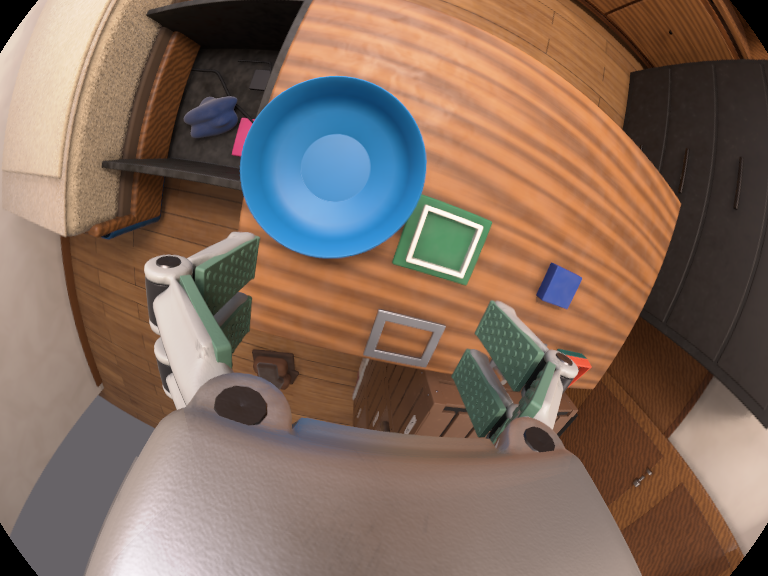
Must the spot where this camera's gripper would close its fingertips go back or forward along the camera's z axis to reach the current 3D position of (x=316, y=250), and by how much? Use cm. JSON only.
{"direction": "forward", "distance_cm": 25.6}

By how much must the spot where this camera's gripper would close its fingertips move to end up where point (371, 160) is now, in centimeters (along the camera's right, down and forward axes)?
(-1.2, -21.4, 26.6)

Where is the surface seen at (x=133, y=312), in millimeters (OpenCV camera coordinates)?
(-1714, 168, 1290)

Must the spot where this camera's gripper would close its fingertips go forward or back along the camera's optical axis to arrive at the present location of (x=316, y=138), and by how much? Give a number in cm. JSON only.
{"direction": "forward", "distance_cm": 24.6}

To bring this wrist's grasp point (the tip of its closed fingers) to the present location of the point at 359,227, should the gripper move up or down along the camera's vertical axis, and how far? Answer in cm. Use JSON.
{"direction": "up", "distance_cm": 10.8}

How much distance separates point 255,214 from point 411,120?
0.252m

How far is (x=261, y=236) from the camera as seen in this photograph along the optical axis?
437 mm

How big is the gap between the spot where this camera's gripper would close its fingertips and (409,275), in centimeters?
36.2

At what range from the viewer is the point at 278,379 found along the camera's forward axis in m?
1.362

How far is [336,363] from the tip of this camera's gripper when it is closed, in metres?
1.468

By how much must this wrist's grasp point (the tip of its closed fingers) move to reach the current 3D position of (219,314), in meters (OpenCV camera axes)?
(-0.060, -0.003, -0.031)

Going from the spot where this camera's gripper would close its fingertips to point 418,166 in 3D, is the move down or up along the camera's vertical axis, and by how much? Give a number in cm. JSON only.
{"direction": "up", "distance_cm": 18.2}

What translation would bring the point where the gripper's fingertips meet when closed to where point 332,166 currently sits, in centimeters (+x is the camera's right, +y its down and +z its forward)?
(-7.4, -20.6, 26.7)

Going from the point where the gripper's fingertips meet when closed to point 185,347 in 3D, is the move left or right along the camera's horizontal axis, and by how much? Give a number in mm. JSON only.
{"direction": "left", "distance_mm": 33}

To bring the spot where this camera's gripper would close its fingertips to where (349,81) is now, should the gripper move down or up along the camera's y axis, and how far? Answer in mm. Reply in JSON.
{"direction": "up", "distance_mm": 290}

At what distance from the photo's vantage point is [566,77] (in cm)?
92.0

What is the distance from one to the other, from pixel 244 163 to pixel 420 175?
0.249m

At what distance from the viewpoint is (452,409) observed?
543 millimetres

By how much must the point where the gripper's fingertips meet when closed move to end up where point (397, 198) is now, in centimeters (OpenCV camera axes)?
(2.8, -14.9, 26.8)

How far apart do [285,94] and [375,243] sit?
25.1 centimetres
